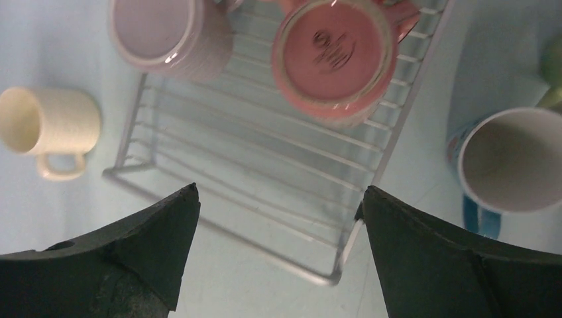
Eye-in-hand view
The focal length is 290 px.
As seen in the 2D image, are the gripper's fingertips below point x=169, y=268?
No.
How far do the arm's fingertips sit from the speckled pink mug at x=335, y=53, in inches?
approx 4.1 in
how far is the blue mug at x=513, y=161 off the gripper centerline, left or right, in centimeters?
Maybe 22.4 cm right.
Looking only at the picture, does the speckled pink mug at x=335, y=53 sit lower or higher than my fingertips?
In the picture, the speckled pink mug at x=335, y=53 appears higher than the fingertips.
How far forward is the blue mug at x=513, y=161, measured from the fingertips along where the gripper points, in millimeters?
88 mm.
